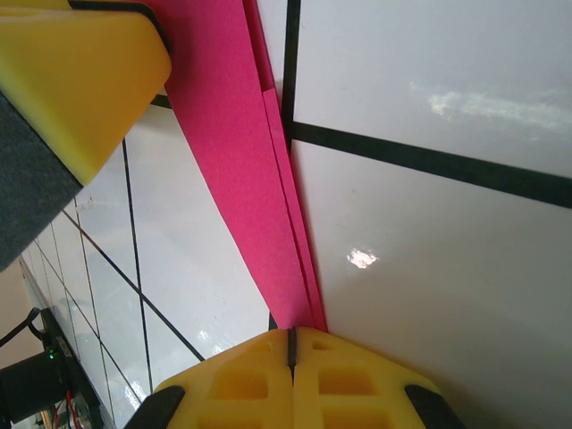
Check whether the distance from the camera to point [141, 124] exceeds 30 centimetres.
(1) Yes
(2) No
(2)
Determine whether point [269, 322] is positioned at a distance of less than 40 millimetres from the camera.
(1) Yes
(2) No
(2)
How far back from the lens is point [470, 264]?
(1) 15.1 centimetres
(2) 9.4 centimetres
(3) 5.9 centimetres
(3)
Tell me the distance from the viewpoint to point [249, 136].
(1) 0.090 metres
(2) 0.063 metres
(1)
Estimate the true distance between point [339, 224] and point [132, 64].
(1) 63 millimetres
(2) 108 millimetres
(1)
